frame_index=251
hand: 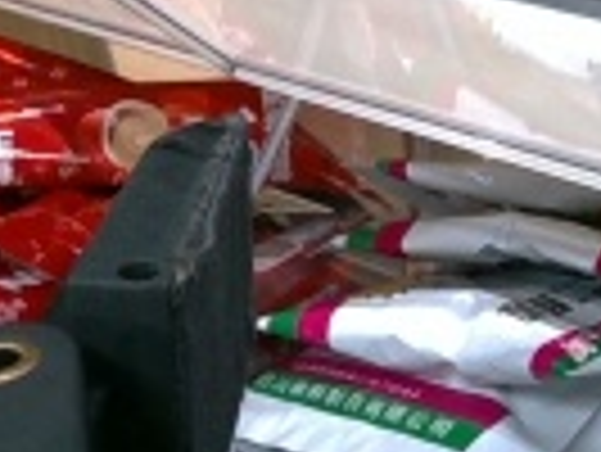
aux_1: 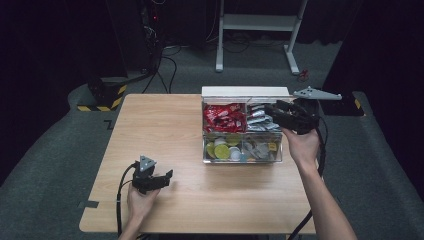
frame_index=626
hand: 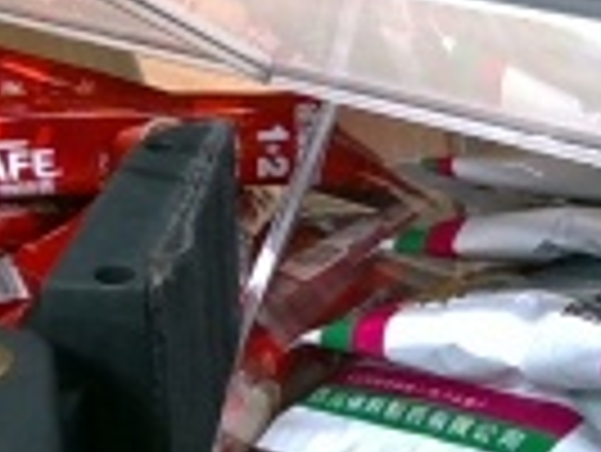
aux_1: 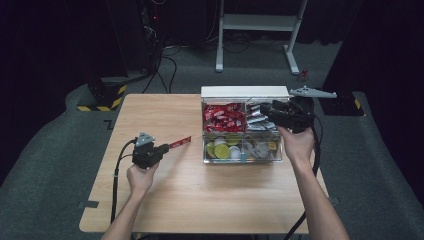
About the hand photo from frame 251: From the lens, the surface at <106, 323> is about 7.3 centimeters away.
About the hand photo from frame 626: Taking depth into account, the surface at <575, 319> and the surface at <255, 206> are 8.4 centimeters apart.
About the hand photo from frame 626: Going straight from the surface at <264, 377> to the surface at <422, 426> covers 3.5 centimeters.
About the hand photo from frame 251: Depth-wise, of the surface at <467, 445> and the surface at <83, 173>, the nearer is the surface at <467, 445>.
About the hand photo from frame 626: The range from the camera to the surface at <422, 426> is 16.4 centimeters.
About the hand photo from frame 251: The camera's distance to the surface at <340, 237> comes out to 20.8 centimeters.
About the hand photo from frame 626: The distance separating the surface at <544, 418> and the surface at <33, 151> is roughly 11.9 centimeters.
